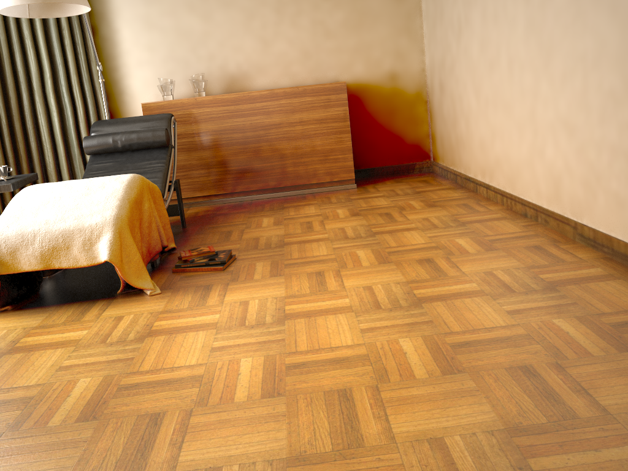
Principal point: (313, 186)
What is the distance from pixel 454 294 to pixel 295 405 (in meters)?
0.89

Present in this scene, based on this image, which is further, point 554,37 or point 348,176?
point 348,176

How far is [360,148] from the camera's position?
4.98 metres

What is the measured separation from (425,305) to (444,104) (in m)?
2.75

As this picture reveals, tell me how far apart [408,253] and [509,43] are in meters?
1.39

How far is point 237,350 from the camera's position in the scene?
6.02ft

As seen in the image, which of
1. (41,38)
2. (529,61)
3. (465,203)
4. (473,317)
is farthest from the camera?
(41,38)

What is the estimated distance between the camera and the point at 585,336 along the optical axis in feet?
5.51

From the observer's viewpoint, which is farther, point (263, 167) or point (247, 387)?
point (263, 167)

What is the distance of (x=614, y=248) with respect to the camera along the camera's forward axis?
229cm

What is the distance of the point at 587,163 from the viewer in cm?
244

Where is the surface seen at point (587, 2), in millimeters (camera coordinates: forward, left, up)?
(2297, -1159, 783)

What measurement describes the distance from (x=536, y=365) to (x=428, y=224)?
1.68 m

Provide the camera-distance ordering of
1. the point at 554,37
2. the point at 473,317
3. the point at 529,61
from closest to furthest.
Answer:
the point at 473,317, the point at 554,37, the point at 529,61

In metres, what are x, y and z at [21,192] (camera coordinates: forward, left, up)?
(2.72, 1.47, -0.03)

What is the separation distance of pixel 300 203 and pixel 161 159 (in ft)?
3.68

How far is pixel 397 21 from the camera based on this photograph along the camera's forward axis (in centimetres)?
482

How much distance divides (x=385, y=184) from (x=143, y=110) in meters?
2.10

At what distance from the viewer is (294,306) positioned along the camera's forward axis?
217 cm

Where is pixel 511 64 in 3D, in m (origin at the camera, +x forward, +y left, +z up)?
(3.10, -1.13, 0.70)

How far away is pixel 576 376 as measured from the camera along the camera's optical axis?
1.47 m

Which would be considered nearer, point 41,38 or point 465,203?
point 465,203

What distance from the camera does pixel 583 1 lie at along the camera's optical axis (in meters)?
2.32
